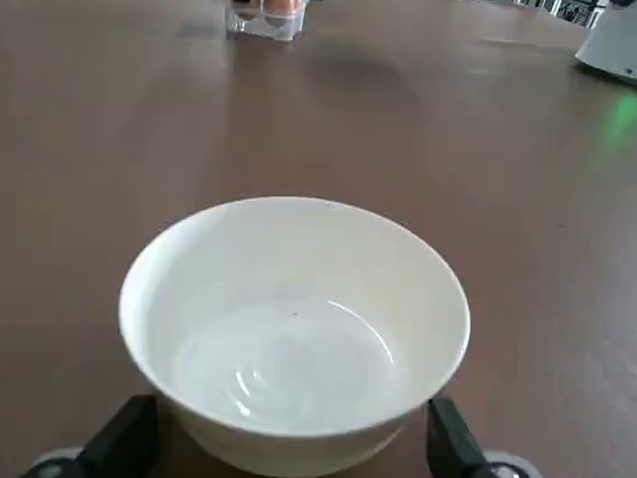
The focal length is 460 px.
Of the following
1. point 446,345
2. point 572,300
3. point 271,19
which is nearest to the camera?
point 446,345

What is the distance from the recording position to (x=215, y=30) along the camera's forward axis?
64.6 cm

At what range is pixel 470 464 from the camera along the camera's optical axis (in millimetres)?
103

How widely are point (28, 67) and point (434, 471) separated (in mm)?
499

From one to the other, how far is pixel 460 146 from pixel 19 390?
36.7cm

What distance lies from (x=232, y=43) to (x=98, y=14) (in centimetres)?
20.6

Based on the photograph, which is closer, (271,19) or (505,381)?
(505,381)

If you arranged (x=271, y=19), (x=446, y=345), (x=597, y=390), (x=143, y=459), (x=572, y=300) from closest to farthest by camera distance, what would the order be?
(x=143, y=459), (x=446, y=345), (x=597, y=390), (x=572, y=300), (x=271, y=19)

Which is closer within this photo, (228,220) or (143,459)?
(143,459)

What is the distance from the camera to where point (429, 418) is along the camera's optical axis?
0.429 feet

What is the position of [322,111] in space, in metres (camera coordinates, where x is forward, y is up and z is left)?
(0.439, 0.121, -0.004)

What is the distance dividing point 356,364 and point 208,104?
318 mm

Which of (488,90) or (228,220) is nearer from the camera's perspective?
(228,220)

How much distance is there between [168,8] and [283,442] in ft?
2.504

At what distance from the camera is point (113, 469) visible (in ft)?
0.361

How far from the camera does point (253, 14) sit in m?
0.630

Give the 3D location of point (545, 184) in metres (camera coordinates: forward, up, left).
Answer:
(0.370, 0.044, -0.184)

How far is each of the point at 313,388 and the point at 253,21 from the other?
0.589 metres

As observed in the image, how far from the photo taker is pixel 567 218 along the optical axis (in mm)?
329

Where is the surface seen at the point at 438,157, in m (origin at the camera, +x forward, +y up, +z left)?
(0.388, 0.068, -0.101)

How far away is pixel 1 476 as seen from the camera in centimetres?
14.2

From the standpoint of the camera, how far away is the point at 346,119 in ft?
1.409

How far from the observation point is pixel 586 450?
17.6 centimetres
